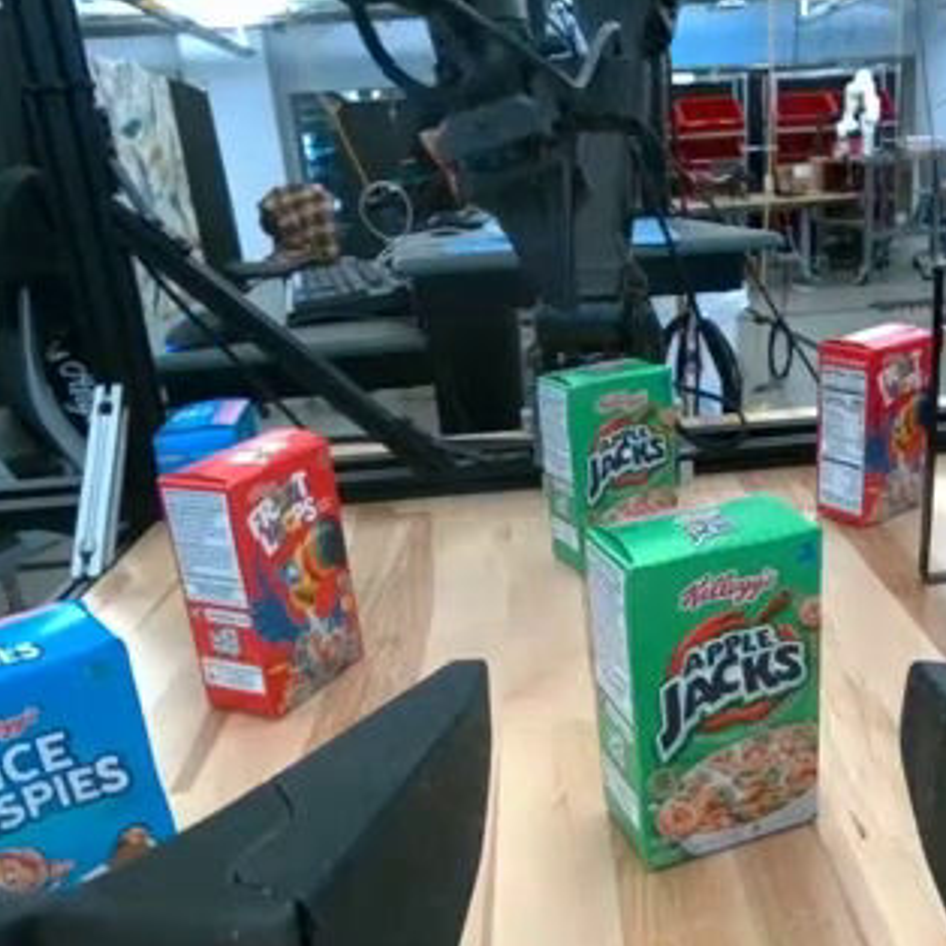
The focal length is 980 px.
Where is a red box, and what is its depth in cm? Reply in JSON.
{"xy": [254, 522], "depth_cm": 44.0}
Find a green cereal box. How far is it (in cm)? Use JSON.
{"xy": [703, 576], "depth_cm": 31.7}
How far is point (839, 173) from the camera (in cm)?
418.7
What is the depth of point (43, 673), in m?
0.271
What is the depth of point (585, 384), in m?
0.568
